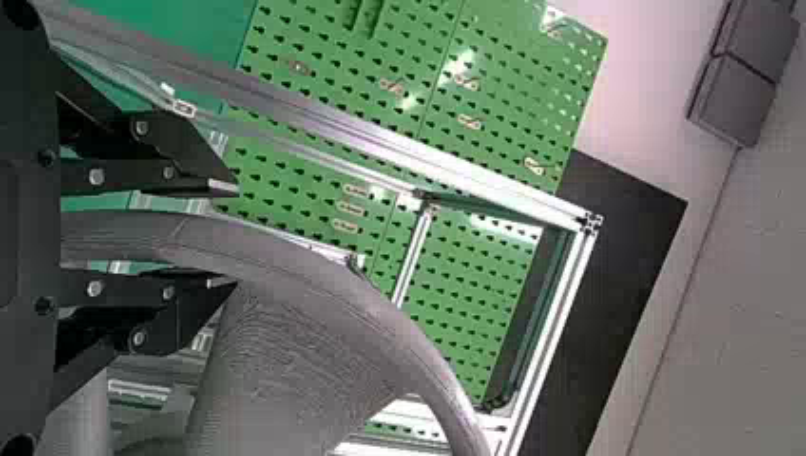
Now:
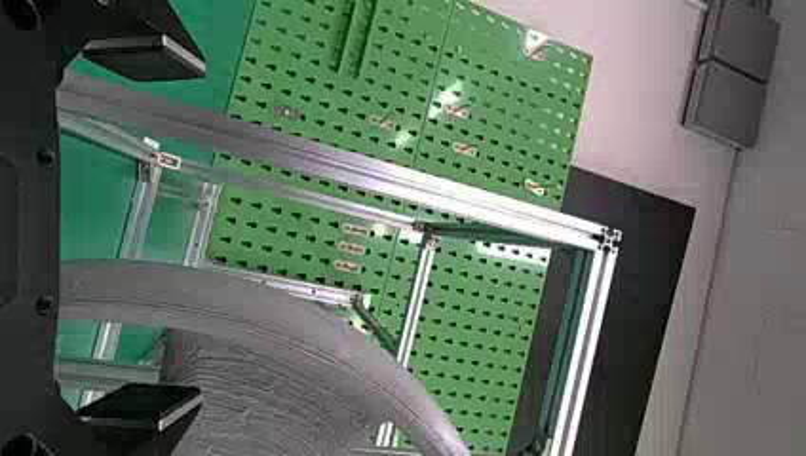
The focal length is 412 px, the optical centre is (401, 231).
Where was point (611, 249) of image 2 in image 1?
[591, 232]
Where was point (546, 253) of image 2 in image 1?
[537, 231]
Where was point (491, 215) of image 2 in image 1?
[487, 191]
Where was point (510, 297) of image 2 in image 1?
[498, 270]
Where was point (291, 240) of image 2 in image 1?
[293, 195]
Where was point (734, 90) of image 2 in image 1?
[744, 87]
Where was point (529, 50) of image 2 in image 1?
[545, 27]
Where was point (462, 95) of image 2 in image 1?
[473, 67]
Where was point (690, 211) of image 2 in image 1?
[682, 204]
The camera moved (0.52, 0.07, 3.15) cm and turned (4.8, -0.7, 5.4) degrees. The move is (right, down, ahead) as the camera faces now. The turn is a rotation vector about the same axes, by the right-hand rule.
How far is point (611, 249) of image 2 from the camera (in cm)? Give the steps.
Same point in image 1: (591, 232)
Lens distortion: small
Corrected for the turn = (591, 232) rotated by (-4.8, 0.7, -5.4) degrees = (598, 248)
Shift in x = 598 − 611 = -13 px
Pixels from centre = 598 − 401 = 197 px
Depth = (focal length × move right − pixels from centre × move ahead) / shift = (412 × 0.52 − 197 × 3.15) / (-13) = (214.24 − 620.55) / (-13) = -406.31 / (-13) = 31.3 cm
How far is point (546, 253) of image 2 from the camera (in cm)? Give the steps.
Same point in image 1: (537, 231)
Lens distortion: small
Corrected for the turn = (537, 231) rotated by (-4.8, 0.7, -5.4) degrees = (544, 252)
Shift in x = 544 − 546 = -2 px, too small to triangulate
Estimated depth ≈ 127.9 cm
